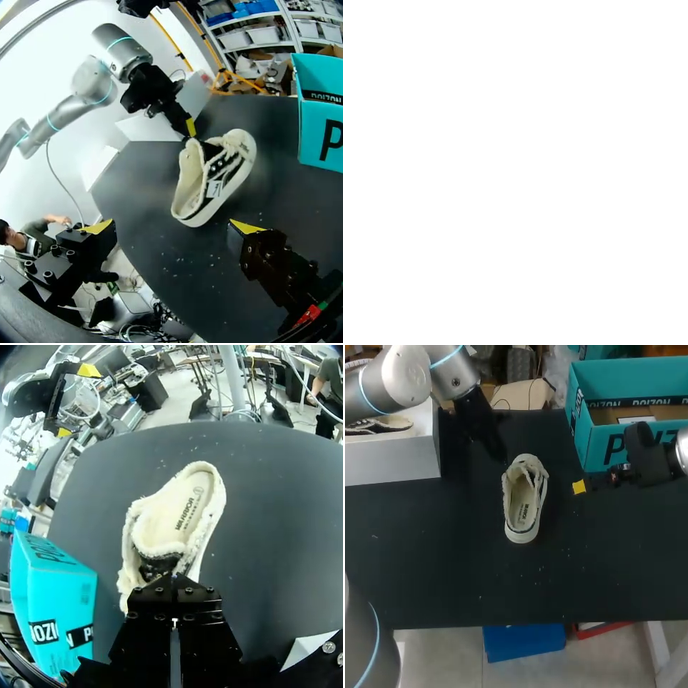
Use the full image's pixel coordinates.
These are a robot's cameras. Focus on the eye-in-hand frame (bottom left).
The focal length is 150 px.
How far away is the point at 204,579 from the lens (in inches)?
7.87

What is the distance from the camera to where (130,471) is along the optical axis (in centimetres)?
34.1

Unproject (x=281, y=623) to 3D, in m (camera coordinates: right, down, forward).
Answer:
(0.154, 0.148, 0.128)

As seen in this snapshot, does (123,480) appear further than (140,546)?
Yes

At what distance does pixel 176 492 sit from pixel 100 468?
0.321 metres

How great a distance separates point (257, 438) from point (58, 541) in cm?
62.3

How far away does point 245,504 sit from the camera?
0.211m

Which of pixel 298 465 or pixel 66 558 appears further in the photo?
pixel 66 558

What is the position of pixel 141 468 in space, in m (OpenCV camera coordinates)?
(-0.069, -0.108, 0.329)

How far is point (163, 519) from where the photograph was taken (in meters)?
0.199

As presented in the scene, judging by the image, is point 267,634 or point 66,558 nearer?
point 267,634

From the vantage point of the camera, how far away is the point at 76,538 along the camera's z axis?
350 millimetres

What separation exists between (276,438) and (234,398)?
81.5 centimetres

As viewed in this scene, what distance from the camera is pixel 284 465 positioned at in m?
0.200

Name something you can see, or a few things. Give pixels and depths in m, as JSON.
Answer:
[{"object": "pale insole", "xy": [181, 512], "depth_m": 0.211}]

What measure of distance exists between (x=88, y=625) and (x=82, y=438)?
3.224m

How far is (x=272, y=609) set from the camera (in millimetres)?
144

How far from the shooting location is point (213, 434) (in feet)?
0.924
